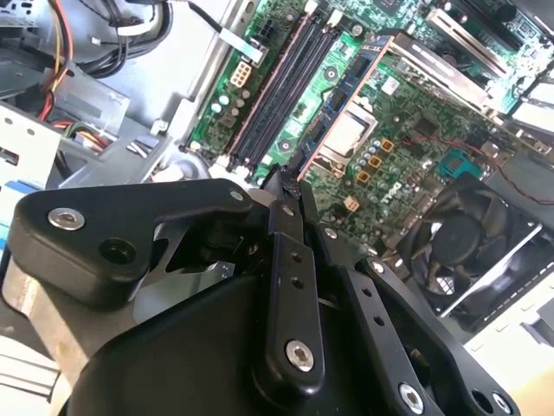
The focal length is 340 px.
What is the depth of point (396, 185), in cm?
35.1
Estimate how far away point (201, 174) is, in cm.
34.6
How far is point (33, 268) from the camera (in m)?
0.065
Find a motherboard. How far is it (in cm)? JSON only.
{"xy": [383, 99], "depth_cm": 30.9}
